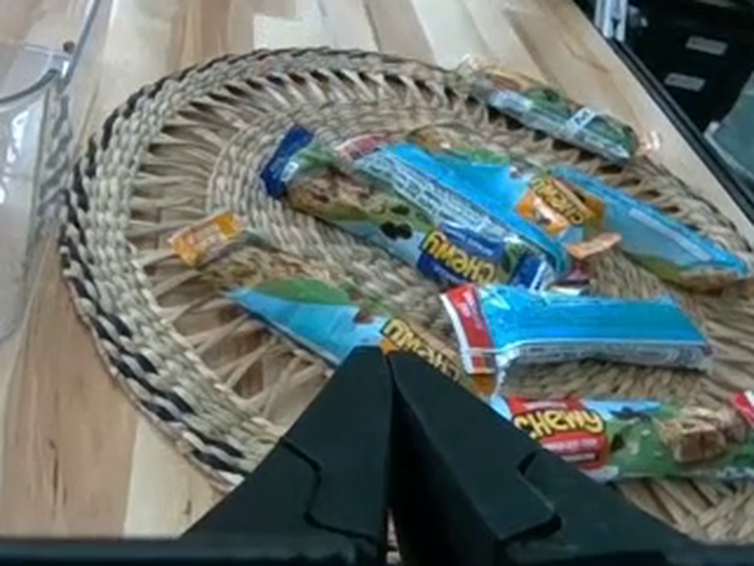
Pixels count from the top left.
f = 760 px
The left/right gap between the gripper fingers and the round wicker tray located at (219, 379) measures 4.7 cm left.
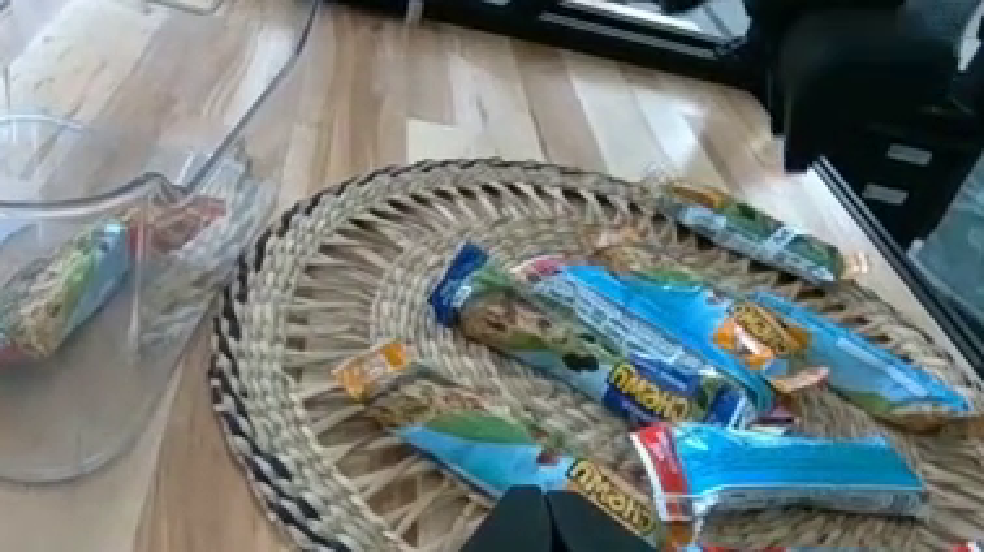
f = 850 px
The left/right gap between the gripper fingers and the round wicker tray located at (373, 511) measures 4.4 cm left.
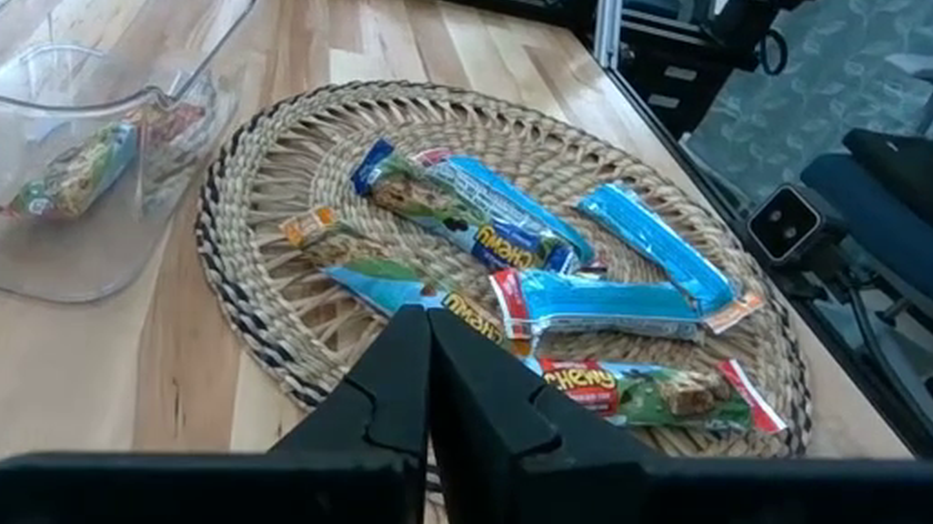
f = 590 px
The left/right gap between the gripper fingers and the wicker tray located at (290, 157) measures 6.6 cm left.
